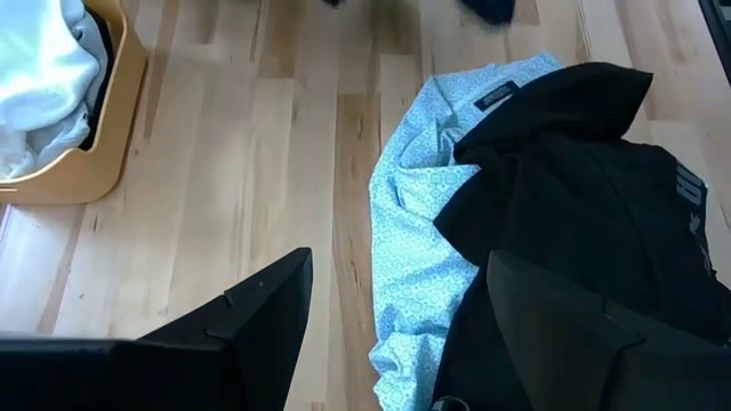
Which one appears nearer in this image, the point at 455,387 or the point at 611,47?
the point at 455,387

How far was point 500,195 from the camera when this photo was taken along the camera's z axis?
260 millimetres

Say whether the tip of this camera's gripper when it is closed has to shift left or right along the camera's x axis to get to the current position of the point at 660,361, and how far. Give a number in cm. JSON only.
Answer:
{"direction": "right", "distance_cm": 3.0}

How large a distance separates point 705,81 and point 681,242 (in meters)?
0.277

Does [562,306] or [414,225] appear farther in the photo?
[414,225]

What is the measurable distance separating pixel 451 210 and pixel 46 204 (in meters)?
0.363

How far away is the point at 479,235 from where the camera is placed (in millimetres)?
264

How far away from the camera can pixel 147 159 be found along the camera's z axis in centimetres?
35.4

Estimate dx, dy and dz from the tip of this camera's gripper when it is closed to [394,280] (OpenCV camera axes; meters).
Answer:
(0.010, 0.036, 0.177)

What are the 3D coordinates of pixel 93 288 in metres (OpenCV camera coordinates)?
(-0.236, 0.068, 0.314)

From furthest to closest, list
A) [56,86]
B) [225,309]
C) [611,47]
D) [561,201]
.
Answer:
1. [611,47]
2. [56,86]
3. [561,201]
4. [225,309]

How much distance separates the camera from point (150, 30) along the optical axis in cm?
40.5

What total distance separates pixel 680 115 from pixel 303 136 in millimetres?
384

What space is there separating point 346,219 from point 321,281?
5.9 cm

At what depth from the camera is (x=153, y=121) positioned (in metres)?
0.368

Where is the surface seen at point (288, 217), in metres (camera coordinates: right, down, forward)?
(-0.073, 0.008, 0.336)

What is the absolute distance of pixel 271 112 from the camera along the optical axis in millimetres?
372

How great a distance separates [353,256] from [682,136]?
350mm

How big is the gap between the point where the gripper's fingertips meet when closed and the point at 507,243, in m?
0.157

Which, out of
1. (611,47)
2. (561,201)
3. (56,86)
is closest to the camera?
(561,201)

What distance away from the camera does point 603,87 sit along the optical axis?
0.264 meters

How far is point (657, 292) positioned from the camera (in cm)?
22.0

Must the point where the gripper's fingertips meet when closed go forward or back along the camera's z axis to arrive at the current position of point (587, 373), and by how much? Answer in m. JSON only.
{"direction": "back", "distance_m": 0.045}

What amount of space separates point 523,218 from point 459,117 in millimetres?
149

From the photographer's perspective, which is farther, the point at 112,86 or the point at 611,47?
the point at 611,47

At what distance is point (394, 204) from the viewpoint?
30.8 centimetres

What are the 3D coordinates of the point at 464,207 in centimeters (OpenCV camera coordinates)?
(7.1, -0.1, 27.2)
